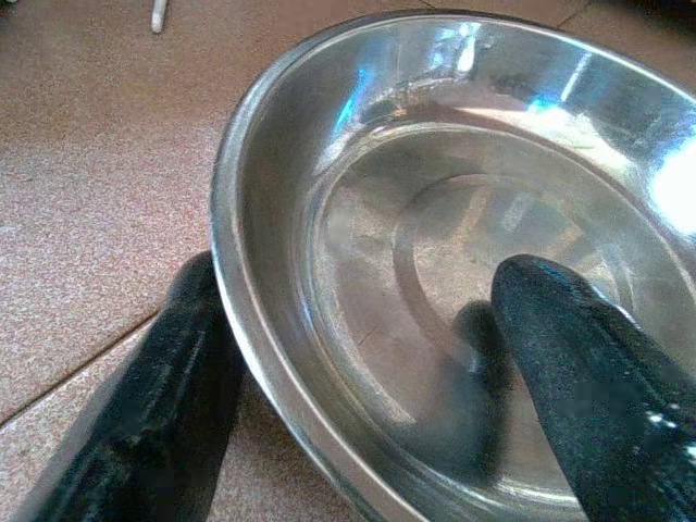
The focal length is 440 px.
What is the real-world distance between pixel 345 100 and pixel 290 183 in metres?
0.04

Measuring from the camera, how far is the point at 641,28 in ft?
0.83

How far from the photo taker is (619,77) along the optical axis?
149mm

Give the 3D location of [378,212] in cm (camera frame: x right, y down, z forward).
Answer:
(0.8, -1.4, 13.0)

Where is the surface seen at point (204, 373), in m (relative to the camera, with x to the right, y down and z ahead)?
(-0.022, 0.017, 0.066)

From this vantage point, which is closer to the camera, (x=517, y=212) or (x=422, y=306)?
(x=422, y=306)

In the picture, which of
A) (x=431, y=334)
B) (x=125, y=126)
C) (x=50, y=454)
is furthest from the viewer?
(x=125, y=126)

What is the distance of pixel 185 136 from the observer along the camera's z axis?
0.468 feet

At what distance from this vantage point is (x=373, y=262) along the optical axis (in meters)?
0.12

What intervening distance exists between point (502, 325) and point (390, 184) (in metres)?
0.06

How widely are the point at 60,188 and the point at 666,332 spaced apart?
0.18m

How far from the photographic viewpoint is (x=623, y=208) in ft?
0.51

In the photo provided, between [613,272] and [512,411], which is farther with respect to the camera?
[613,272]

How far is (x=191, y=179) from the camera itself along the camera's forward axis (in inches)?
5.21

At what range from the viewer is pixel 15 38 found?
6.07 inches

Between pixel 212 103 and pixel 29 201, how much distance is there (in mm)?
65

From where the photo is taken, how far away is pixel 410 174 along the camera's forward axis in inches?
5.60

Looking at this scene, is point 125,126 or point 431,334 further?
point 125,126

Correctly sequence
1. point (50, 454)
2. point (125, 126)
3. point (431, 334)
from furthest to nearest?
point (125, 126) → point (431, 334) → point (50, 454)

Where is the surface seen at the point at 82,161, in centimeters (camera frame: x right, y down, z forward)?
(-8.0, -2.9, 12.9)

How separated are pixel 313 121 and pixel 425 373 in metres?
0.07

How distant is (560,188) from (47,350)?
16.1 cm

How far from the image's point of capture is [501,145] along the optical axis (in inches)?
6.22
